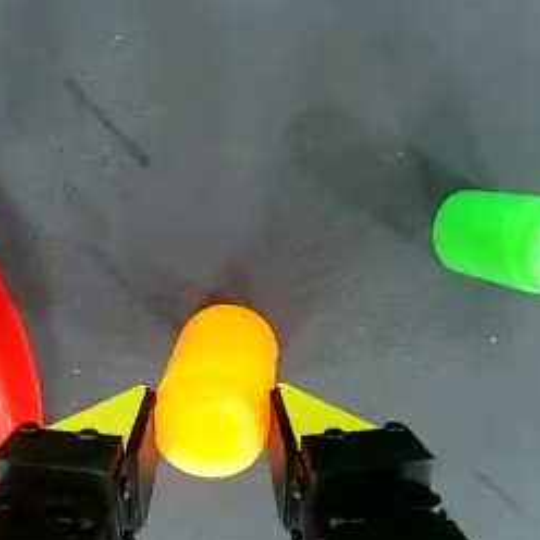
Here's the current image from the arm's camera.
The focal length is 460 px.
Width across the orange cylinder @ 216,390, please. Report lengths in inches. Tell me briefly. In reality, the orange cylinder @ 216,390 is 1.0 inches wide.
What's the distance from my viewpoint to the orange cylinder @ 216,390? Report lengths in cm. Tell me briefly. Relative to the camera, the orange cylinder @ 216,390 sits at a depth of 9.5 centimeters.
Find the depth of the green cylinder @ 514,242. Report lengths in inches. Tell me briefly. The depth of the green cylinder @ 514,242 is 3.8 inches.
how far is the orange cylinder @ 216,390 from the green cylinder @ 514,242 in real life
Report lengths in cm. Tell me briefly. The orange cylinder @ 216,390 lies at a distance from the green cylinder @ 514,242 of about 7.8 centimeters.
